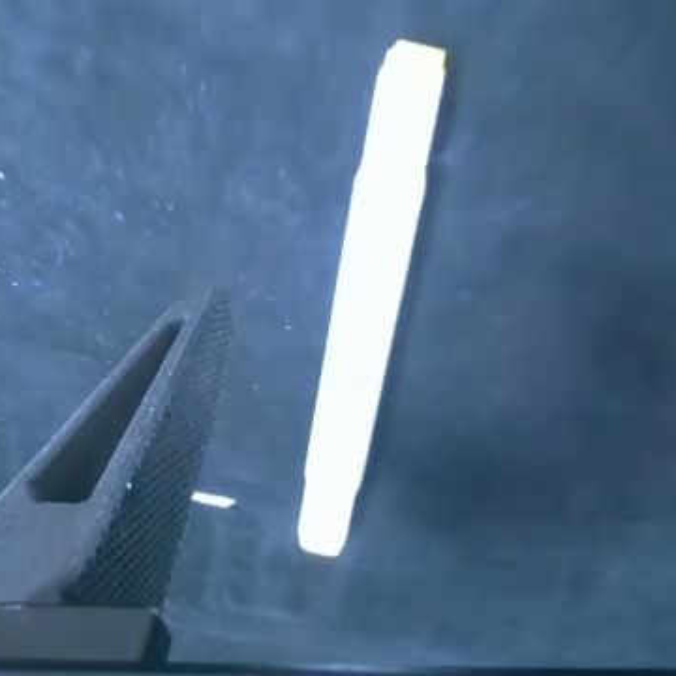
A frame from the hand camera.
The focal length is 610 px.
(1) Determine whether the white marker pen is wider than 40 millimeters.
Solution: no
